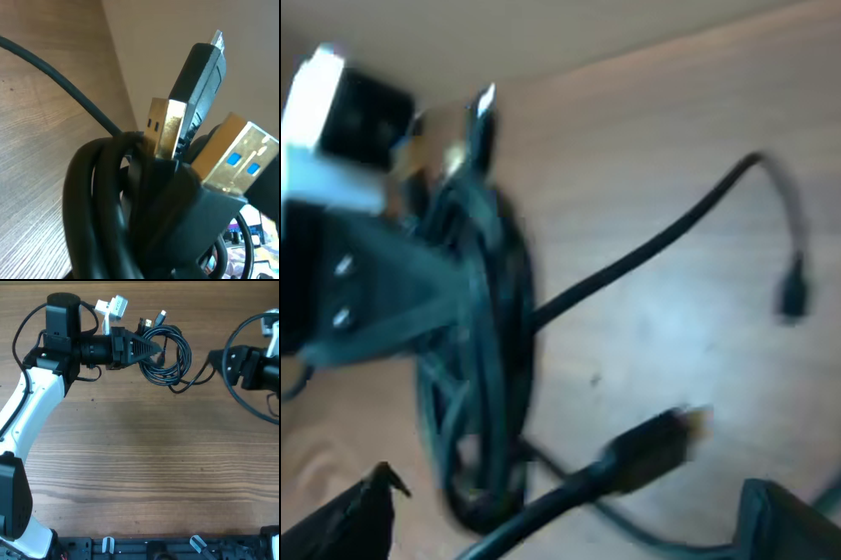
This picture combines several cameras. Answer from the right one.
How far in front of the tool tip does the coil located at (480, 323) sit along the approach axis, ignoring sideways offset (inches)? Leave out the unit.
2.5
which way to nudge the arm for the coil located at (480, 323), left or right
left
